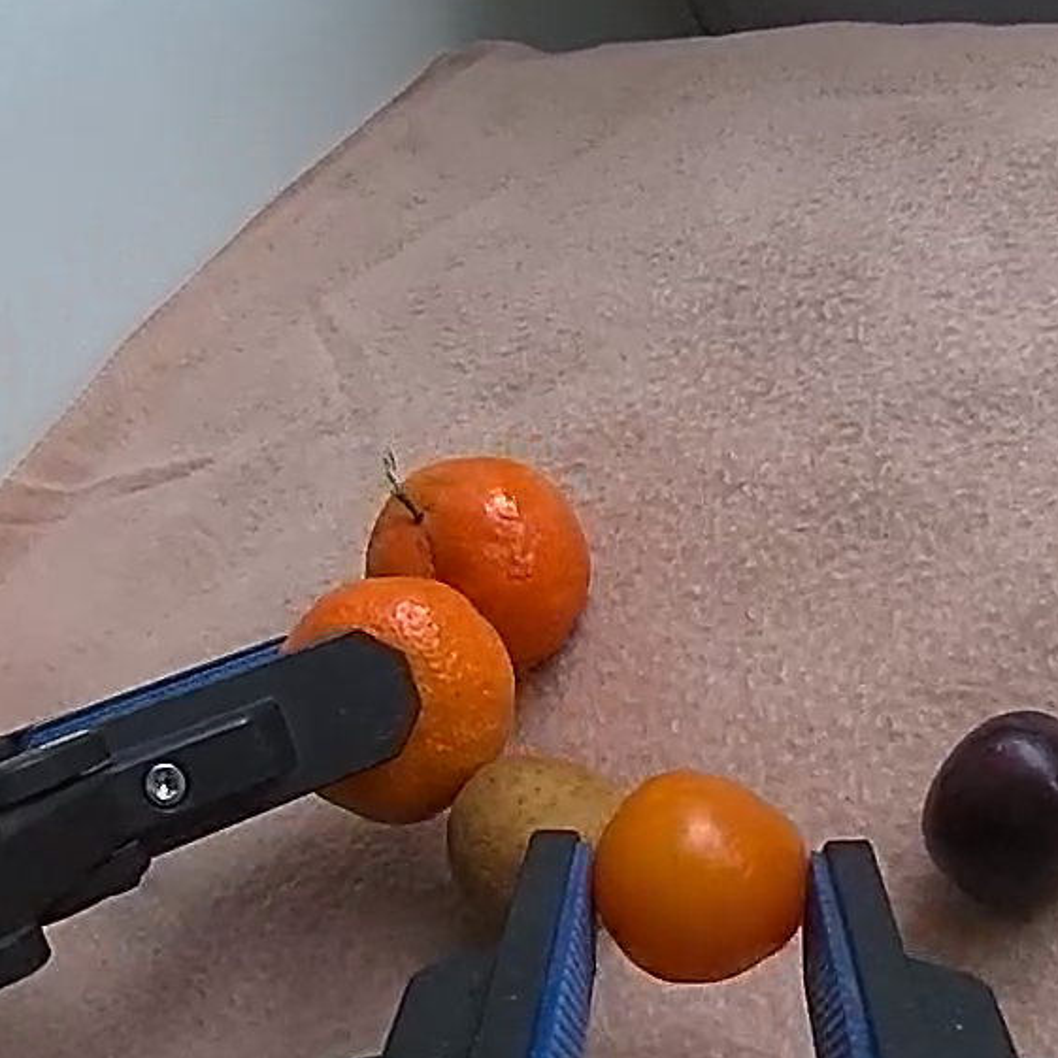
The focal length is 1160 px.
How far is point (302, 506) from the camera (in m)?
0.268
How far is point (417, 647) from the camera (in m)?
0.164
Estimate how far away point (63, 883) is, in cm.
10.6
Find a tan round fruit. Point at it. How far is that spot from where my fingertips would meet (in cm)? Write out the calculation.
Where the fingertips would meet: at (694, 898), depth ≈ 12.9 cm
Tan round fruit: at (525, 796), depth ≈ 15.8 cm
Ahead = object depth - fingertip depth = 15.8 - 12.9 = 2.9 cm
Right of the fingertips ≈ -2.3 cm
Down from the fingertips ≈ -0.6 cm
Total distance = √(ahead² + right² + down²) = √(2.9² + (-2.3)² + (-0.6)²) = 3.7 cm
